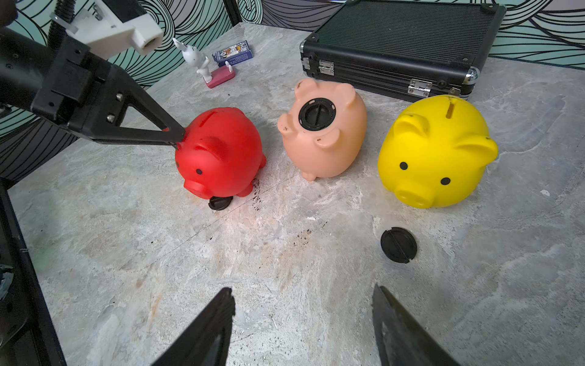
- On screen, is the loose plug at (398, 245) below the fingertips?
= no
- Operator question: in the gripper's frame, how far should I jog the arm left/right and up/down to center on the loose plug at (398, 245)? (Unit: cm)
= 11.5 right, 8.0 down
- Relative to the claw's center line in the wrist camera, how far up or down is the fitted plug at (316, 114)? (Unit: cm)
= 4.5 up
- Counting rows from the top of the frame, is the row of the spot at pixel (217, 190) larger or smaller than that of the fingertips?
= smaller
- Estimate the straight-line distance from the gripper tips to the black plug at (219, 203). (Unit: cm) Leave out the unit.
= 24.3
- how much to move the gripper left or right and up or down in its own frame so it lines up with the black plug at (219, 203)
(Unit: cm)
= 11.8 left, 7.8 down
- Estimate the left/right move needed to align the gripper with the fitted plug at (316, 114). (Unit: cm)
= 2.1 right
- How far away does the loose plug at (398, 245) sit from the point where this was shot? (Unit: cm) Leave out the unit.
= 23.7
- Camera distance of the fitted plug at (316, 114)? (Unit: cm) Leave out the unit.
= 24.1
